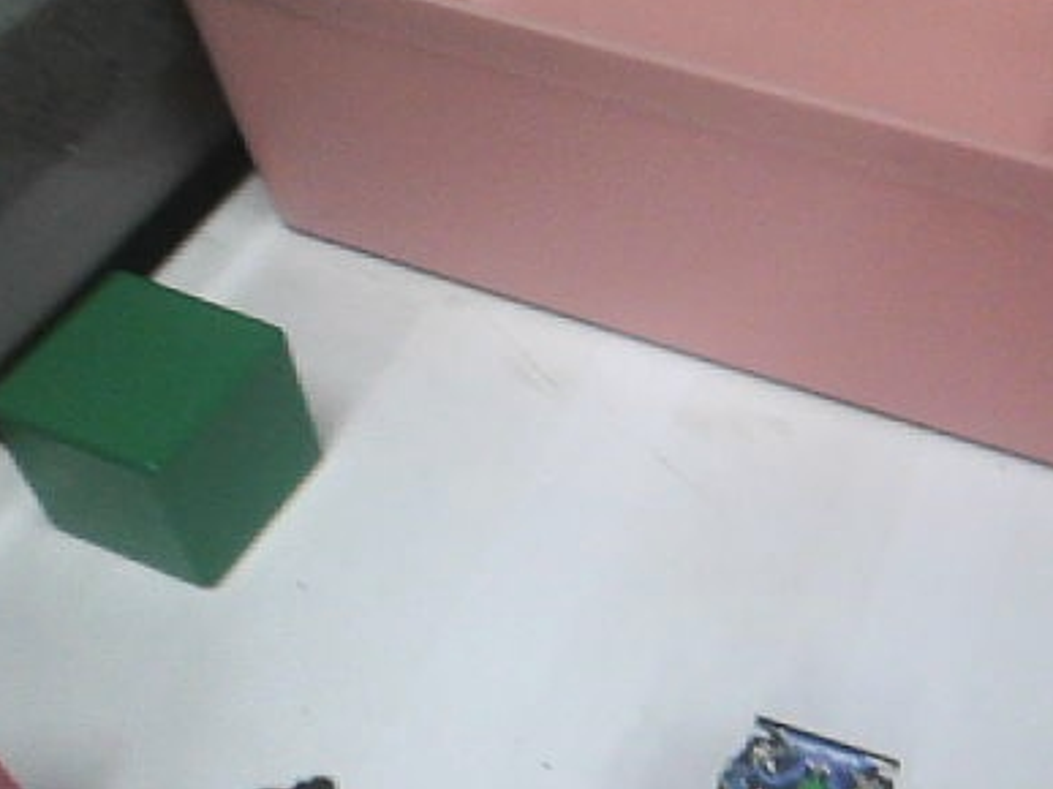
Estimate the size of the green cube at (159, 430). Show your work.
Physical span ≈ 7.3 cm
Endpoints: (63, 527), (265, 325)
Span in pixels = √((265 − 63)² + (527 − 325)²) = 286 px
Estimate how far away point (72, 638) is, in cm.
32.1
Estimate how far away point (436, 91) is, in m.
0.329
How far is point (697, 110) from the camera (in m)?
0.302
